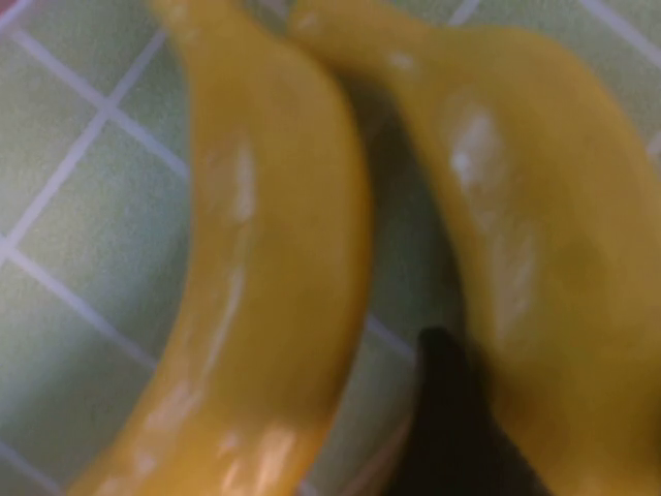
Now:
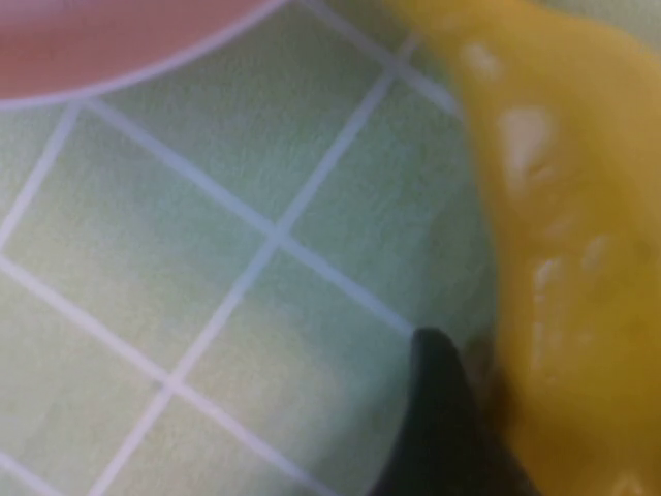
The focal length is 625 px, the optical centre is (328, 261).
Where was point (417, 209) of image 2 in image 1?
[128, 233]
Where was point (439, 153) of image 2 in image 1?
[145, 186]
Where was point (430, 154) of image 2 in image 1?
[137, 186]
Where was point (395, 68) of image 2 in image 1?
[108, 110]
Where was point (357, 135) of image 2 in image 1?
[77, 165]
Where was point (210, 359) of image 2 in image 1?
out of view
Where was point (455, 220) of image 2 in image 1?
[160, 245]
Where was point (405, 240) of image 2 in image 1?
[118, 259]
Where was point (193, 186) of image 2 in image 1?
out of view
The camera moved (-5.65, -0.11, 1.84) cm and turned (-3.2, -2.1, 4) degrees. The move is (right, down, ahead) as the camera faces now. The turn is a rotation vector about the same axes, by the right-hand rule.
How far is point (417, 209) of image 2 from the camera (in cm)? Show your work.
In image 1: (128, 233)
Lens distortion: small
With the camera's turn undone = (128, 233) rotated by (3.2, 2.1, -4) degrees = (150, 212)
Shift in x = 150 - 417 = -267 px
Pixels from centre = 150 - 328 = -178 px
Depth = (focal length * move right - pixels from centre * move ahead) / shift = (625 * (-5.65) - (-178) * 1.84) / (-267) = (-3531.25 - (-327.52)) / (-267) = -3203.73 / (-267) = 12.0 cm
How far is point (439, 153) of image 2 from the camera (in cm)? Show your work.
In image 1: (145, 186)
Lens distortion: small
With the camera's turn undone = (145, 186) rotated by (3.2, 2.1, -4) degrees = (162, 163)
Shift in x = 162 - 439 = -277 px
Pixels from centre = 162 - 328 = -166 px
Depth = (focal length * move right - pixels from centre * move ahead) / shift = (625 * (-5.65) - (-166) * 1.84) / (-277) = (-3531.25 - (-305.44)) / (-277) = -3225.81 / (-277) = 11.6 cm
